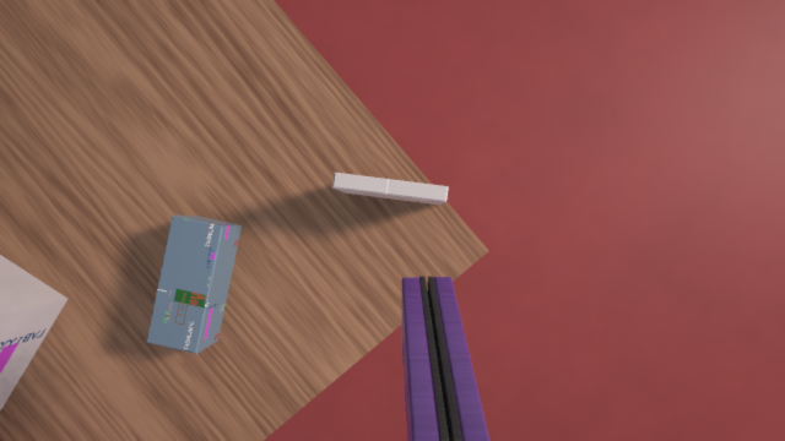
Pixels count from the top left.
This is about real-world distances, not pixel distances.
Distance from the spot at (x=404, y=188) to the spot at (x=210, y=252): 12.0 centimeters
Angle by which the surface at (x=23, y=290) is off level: 90 deg
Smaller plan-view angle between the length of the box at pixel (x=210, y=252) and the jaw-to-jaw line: 77 deg
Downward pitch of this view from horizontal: 88 deg
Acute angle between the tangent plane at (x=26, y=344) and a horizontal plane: 90 deg
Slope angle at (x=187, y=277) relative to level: 0 deg
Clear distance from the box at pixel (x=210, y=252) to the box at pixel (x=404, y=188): 7.0 centimeters
